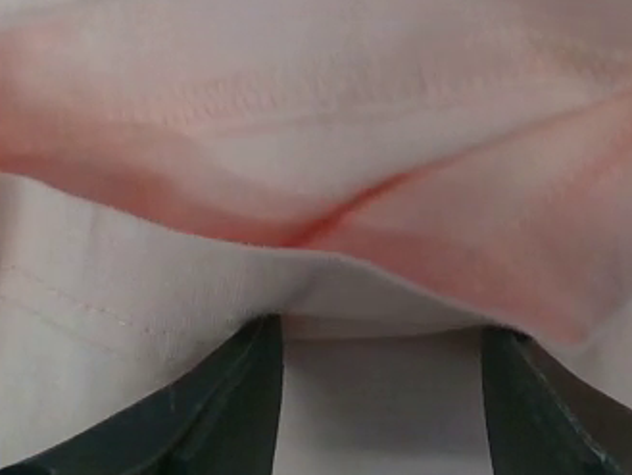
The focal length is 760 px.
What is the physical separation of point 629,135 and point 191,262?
0.291 ft

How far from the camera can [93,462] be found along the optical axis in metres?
0.080

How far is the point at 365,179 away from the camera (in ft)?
0.478

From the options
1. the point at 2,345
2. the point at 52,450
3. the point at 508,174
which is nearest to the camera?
the point at 52,450

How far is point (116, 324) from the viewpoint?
0.522ft

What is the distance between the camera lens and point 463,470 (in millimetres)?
159

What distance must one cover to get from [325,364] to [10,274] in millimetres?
68

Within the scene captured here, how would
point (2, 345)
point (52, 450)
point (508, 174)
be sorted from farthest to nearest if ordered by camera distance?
point (2, 345) > point (508, 174) > point (52, 450)

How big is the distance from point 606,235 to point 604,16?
41 millimetres

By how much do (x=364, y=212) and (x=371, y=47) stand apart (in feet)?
0.103

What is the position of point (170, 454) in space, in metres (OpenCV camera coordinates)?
(-0.016, 0.023, 0.083)

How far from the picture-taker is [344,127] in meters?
0.143

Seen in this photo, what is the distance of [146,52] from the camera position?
0.480ft

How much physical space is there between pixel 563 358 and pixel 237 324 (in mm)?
67

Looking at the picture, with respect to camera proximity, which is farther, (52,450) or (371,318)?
(371,318)

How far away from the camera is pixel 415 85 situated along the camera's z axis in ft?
0.455

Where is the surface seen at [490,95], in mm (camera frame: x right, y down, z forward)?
(32, -26, 138)

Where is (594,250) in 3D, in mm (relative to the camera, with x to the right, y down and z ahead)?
(55, 3, 144)

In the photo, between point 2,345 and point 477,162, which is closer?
point 477,162

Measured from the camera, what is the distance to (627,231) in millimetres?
142

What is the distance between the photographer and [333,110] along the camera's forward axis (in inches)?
5.59
